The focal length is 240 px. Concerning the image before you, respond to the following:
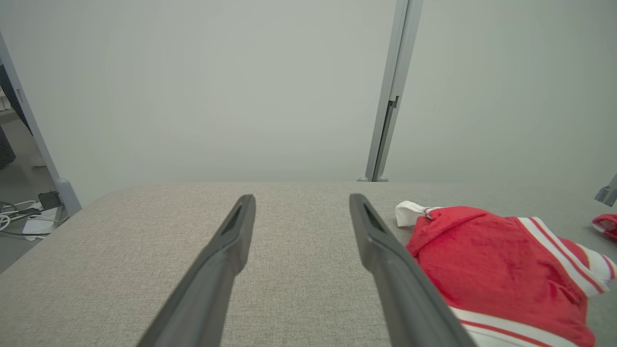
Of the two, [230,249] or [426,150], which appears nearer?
[230,249]

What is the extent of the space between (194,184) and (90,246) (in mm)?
189

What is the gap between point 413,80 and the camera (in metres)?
0.67

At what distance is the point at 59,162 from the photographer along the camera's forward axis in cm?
66.9

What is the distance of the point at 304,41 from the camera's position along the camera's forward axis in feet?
1.95

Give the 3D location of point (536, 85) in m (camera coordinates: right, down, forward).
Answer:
(0.688, -0.253, 0.689)

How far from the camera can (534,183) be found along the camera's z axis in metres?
0.85

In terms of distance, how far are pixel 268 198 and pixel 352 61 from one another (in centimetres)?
44.3

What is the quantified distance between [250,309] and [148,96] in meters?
0.62

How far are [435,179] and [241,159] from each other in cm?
65.3

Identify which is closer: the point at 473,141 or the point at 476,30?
the point at 476,30

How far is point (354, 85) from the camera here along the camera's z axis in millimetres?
656

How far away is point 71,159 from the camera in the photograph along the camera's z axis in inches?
26.29

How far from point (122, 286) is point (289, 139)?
0.53 meters

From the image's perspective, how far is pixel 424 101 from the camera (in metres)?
0.70

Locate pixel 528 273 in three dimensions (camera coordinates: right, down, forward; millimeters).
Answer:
(182, 87, 190)

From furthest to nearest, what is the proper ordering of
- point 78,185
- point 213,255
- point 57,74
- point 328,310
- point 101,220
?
point 78,185
point 57,74
point 101,220
point 328,310
point 213,255

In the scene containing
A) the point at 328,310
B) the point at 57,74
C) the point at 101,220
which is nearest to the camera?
the point at 328,310

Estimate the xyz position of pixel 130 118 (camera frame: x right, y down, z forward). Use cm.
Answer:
(-48.2, -13.6, 63.3)

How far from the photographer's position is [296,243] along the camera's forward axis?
302 millimetres

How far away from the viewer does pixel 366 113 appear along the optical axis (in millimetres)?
696

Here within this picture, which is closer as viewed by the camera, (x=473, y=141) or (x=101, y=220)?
(x=101, y=220)

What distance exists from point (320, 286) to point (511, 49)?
822mm
